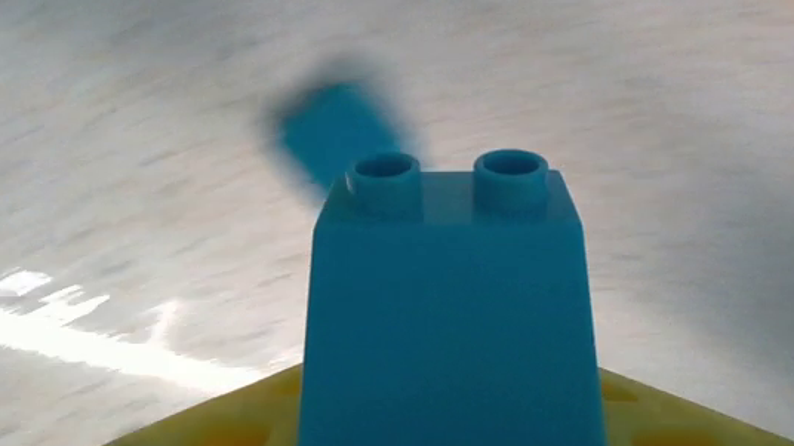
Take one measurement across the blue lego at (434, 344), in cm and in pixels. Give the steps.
Physical size ≈ 3.0 cm
Edges: (305, 344), (593, 344)
Size in the image = 593 − 305 = 288 px
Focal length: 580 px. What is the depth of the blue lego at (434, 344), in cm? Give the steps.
Depth = focal length × physical size ÷ size in the image = 580 × 3.0 ÷ 288 = 6.0 cm
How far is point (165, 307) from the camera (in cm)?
17.6
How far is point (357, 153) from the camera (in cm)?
16.3
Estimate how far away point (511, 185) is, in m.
0.068
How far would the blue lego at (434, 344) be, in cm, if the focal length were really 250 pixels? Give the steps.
Depth = focal length × physical size ÷ size in the image = 250 × 3.0 ÷ 288 = 2.6 cm
